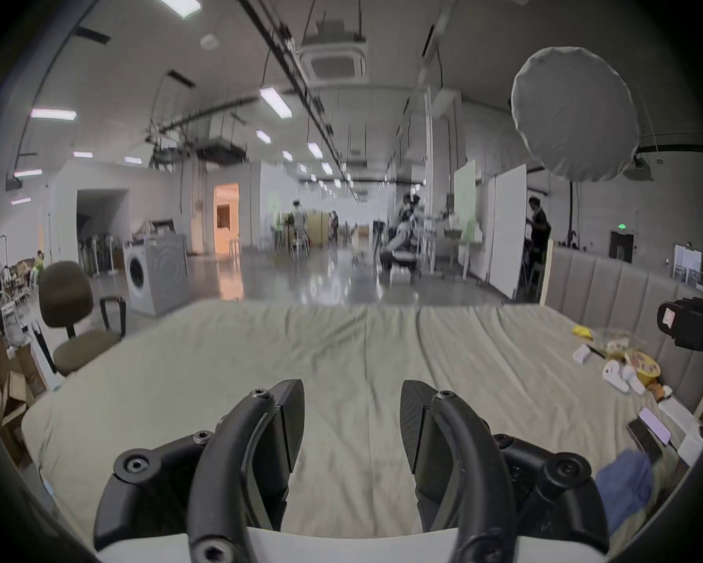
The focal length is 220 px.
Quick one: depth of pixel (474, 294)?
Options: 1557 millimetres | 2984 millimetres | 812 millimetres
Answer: 2984 millimetres
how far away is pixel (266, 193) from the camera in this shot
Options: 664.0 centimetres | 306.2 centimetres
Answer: 664.0 centimetres
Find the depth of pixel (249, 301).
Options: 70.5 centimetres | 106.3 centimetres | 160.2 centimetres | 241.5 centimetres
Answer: 106.3 centimetres
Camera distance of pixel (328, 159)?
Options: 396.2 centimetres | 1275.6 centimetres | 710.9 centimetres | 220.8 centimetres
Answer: 710.9 centimetres
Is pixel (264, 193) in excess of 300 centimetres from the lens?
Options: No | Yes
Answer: Yes
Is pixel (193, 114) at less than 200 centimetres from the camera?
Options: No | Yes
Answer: No
